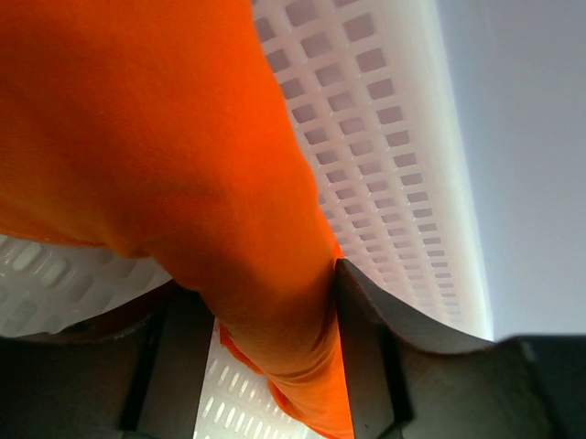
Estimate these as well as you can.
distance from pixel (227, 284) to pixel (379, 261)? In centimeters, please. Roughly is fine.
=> That's roughly 11 cm.
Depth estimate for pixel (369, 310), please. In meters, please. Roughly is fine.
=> 0.09 m, roughly.
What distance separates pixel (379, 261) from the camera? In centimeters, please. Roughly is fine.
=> I'd estimate 19 cm.
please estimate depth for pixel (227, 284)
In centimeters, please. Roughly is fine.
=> Roughly 10 cm.
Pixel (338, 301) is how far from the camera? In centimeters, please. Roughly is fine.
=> Its depth is about 14 cm.
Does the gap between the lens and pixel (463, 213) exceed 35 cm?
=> No.
